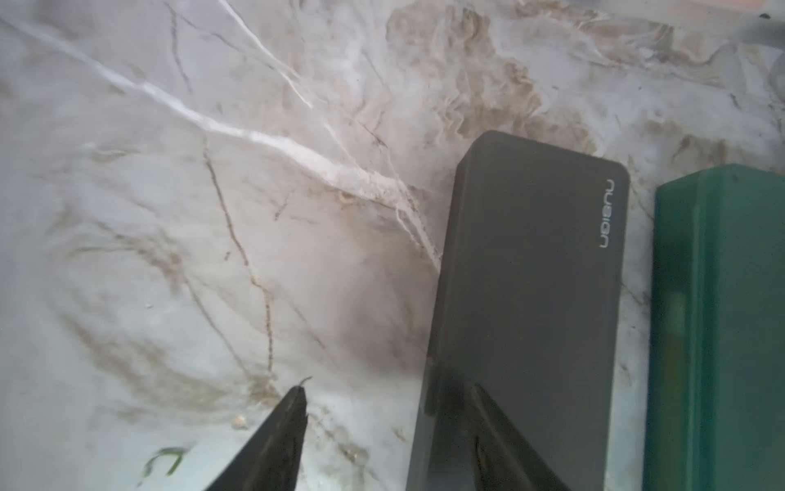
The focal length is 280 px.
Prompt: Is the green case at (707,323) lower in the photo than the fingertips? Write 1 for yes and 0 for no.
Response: 0

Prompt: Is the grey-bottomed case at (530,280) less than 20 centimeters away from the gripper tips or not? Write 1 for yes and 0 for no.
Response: 1

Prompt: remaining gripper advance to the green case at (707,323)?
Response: roughly 0.029 meters

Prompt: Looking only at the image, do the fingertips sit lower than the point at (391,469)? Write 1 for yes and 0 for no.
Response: 0

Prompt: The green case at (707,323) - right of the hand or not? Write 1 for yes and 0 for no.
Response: 1

